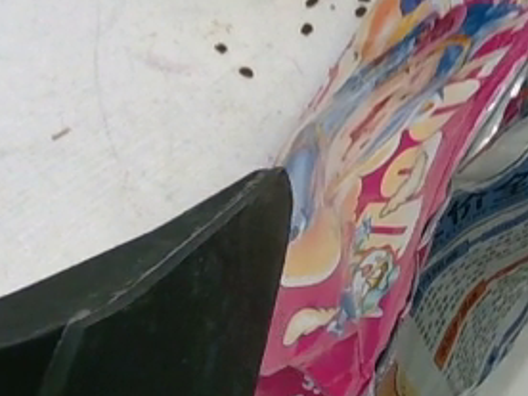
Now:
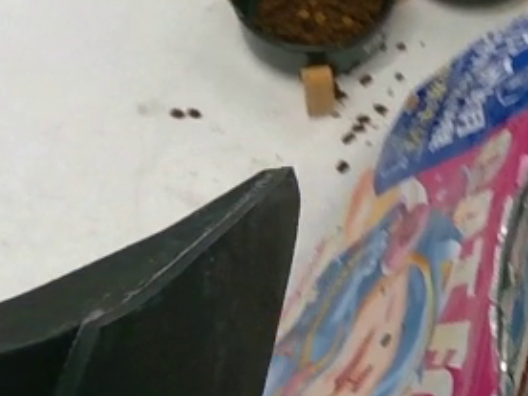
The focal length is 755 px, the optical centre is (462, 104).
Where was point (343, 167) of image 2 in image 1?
[307, 29]
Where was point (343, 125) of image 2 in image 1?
out of view
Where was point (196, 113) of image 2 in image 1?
out of view
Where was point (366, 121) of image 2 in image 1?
out of view
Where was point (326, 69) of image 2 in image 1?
out of view
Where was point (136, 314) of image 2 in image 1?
on the gripper
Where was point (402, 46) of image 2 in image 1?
out of view
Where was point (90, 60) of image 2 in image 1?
out of view
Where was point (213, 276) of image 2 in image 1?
on the gripper
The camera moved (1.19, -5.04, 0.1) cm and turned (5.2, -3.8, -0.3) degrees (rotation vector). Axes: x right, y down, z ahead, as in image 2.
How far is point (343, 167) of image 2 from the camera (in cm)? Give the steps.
Same point in image 1: (307, 29)
Lens distortion: small
Without the rotation = (307, 29) rotated by (-5.2, 3.8, 0.3) degrees = (359, 98)
Disparity in y = 98 - 167 = -69 px
Pixels from centre = 98 - 104 = -6 px
Depth = (focal length * move down - pixels from centre * move ahead) / disparity = (755 * (-5.04) - (-6) * 0.1) / (-69) = (-3805.2 - (-0.6)) / (-69) = -3804.6 / (-69) = 55.1 cm
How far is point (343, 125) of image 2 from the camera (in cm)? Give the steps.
Same point in image 1: out of view, so can't triangulate
Depth by eye: about 57.1 cm
